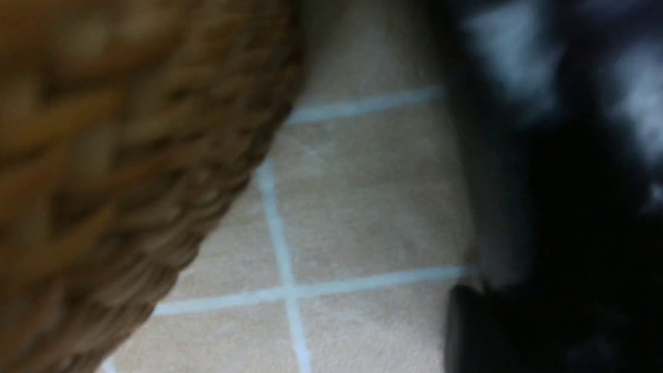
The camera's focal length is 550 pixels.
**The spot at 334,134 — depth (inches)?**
4.5 inches

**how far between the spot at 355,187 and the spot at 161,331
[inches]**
2.2 inches

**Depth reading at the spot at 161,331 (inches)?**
5.0 inches

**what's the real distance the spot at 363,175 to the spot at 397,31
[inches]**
1.2 inches

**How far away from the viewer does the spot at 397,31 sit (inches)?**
4.3 inches

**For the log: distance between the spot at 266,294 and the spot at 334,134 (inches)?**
1.5 inches

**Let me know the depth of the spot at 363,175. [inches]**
4.5 inches

